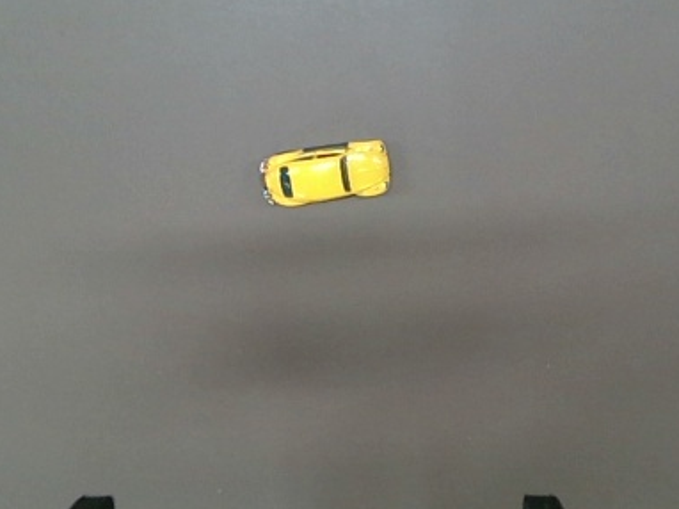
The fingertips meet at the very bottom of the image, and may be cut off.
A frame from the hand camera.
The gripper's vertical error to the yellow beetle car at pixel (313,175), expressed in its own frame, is 8.5 cm up.
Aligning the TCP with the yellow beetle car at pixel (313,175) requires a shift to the left.
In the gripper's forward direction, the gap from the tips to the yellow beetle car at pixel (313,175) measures 41.3 cm.
